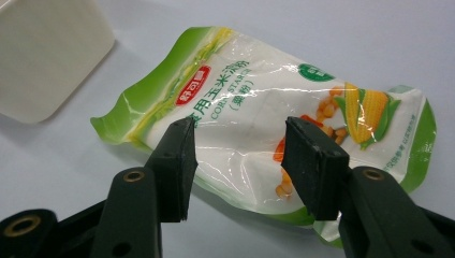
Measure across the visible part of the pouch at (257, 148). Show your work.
True size: about 10.8 cm
Edge pixels: (235, 207), (293, 57)
Apparent size = sqrt((293 - 235)^2 + (207 - 57)^2) = 161 px
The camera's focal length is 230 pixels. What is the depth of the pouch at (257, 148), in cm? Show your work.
Depth = focal length * true size / apparent size = 230 * 10.8 / 161 = 15.4 cm
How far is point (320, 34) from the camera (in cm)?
22.1
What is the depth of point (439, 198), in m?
0.139
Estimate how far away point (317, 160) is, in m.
0.073
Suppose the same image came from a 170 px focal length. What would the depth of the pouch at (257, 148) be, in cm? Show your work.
Depth = focal length * true size / apparent size = 170 * 10.8 / 161 = 11.4 cm
